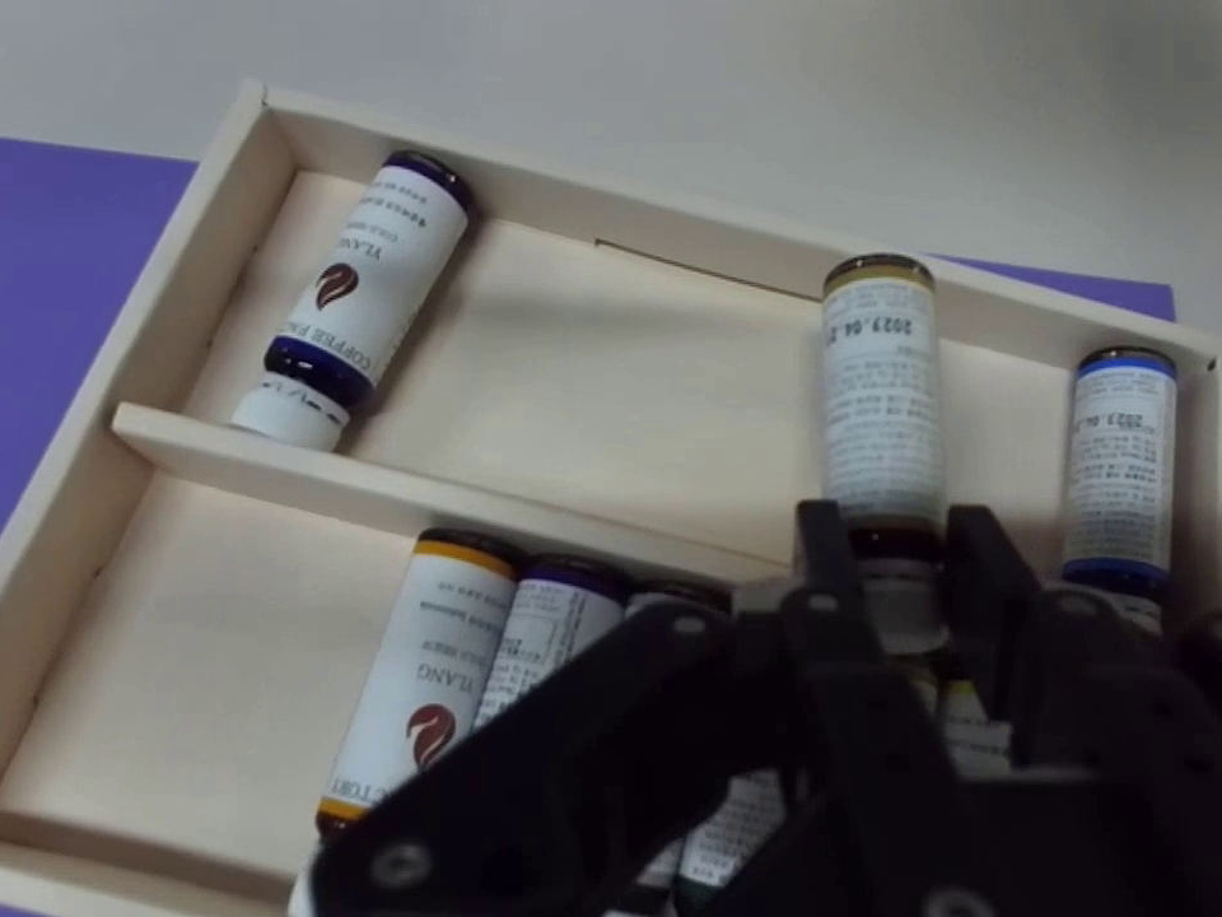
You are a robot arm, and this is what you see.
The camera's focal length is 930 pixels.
The z-distance from the camera to the thin divider is 198 mm.
The navy-banded bottle at x=376, y=274 and the segment tray at x=674, y=227 are 73 mm apart.
At full length, the navy-banded bottle at x=376, y=274 measures close to 77 mm.
Between the blue-banded bottle at x=1120, y=465 and the white-labelled bottle at x=884, y=395, the more distant from the lens is the blue-banded bottle.
The estimated depth of the segment tray from the camera is 239 mm.
The vector from the white-labelled bottle at x=884, y=395 to the blue-banded bottle at x=1120, y=465 has a length of 79 mm.
